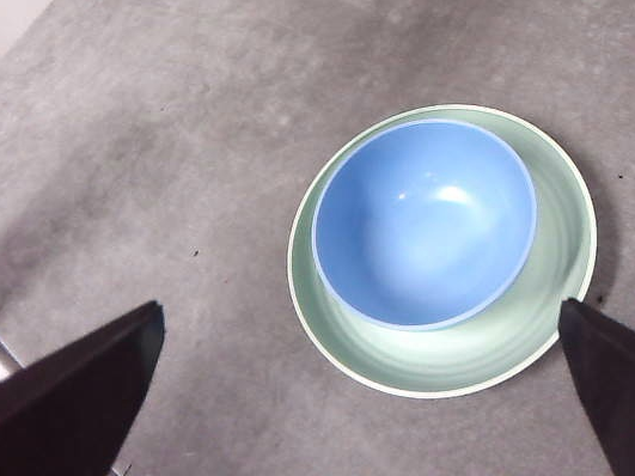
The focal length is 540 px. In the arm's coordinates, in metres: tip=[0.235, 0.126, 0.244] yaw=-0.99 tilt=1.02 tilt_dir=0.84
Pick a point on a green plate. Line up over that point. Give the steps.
Green plate: at (466, 357)
Going straight down, the gripper lands at: (520, 458)
Gap right in the picture ≈ -0.022 m
Gap up in the picture ≈ 0.055 m
Picture right, in the arm's axes = (cos(yaw), sin(yaw)) = (cos(-0.99), sin(-0.99)) = (0.549, -0.836)
Picture up, in the arm's axes = (-sin(yaw), cos(yaw)) = (0.836, 0.549)
Move = gap right × picture right + gap up × picture up = -0.022 × (0.549, -0.836) + 0.055 × (0.836, 0.549) = (0.034, 0.049) m
New position = tip + move = (0.235, 0.126) + (0.034, 0.049) = (0.269, 0.175) m
Length of the move = √(0.034² + 0.049²) = 0.060 m
Lined up before moving (within 0.02 m)? 0.060 ≥ 0.02, so no
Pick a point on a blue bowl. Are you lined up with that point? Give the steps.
Blue bowl: at (425, 219)
Going straight down, the gripper lands at: (520, 458)
Gap right in the picture ≈ -0.039 m
Gap up in the picture ≈ 0.151 m
Picture right, in the arm's axes = (cos(yaw), sin(yaw)) = (cos(-0.99), sin(-0.99)) = (0.549, -0.836)
Picture up, in the arm's axes = (-sin(yaw), cos(yaw)) = (0.836, 0.549)
Move = gap right × picture right + gap up × picture up = -0.039 × (0.549, -0.836) + 0.151 × (0.836, 0.549) = (0.105, 0.116) m
New position = tip + move = (0.235, 0.126) + (0.105, 0.116) = (0.340, 0.242) m
Length of the move = √(0.105² + 0.116²) = 0.156 m
Lined up (within 0.02 m)? 0.156 ≥ 0.02, so no
